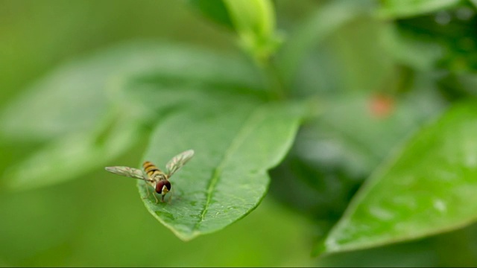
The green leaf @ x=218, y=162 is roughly 24 millimetres across.
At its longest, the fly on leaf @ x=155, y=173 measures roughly 16 millimetres.
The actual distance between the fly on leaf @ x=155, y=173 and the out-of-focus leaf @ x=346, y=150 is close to 63 millimetres.
